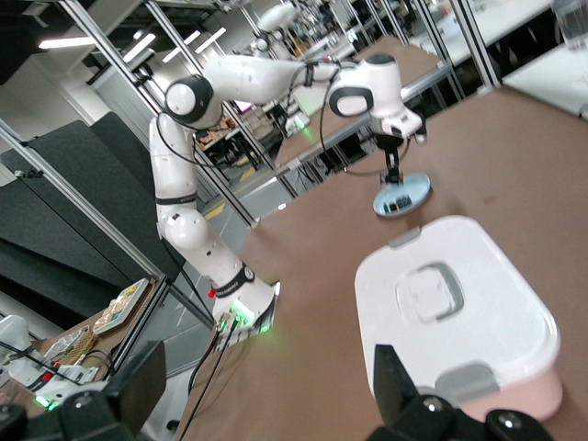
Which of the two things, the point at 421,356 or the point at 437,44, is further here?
the point at 437,44

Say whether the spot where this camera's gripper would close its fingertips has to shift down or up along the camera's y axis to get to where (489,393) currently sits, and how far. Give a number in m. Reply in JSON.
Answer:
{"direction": "down", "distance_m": 0.128}

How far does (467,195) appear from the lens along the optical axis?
3.033ft

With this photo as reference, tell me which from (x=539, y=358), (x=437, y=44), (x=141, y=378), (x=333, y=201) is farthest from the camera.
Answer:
(x=437, y=44)

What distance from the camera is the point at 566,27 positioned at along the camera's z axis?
116.5 cm

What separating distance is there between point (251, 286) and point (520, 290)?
0.741 meters

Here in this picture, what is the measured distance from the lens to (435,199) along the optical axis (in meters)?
0.991

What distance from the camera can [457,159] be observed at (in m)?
1.082

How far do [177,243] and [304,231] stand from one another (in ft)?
1.823

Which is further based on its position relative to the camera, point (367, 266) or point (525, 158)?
point (525, 158)

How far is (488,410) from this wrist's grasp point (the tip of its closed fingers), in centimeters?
38.7

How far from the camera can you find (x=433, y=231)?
0.637m

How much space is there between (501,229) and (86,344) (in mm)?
1811

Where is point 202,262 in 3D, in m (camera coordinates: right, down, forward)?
(-0.251, 0.108, 0.954)

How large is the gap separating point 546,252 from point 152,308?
1.681 meters

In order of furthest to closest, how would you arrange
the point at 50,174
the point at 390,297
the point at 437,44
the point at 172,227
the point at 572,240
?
1. the point at 437,44
2. the point at 50,174
3. the point at 172,227
4. the point at 572,240
5. the point at 390,297

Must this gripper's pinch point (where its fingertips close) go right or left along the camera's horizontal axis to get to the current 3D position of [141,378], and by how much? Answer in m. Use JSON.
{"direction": "left", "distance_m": 0.045}

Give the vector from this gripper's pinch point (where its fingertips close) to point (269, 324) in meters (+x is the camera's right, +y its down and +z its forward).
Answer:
(-0.064, 0.230, 0.839)

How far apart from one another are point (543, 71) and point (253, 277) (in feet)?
3.897

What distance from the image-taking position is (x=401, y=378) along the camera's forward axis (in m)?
0.118

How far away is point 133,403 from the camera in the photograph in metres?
0.121

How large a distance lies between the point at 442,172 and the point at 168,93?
0.795 m

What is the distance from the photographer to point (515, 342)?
15.78 inches

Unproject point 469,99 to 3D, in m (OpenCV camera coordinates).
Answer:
(0.669, -0.474, 1.368)

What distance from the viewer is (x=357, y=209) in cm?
121.6

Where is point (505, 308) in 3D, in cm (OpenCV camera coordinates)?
(26.1, 10.7, 43.9)

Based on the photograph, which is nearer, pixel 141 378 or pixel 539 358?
pixel 141 378
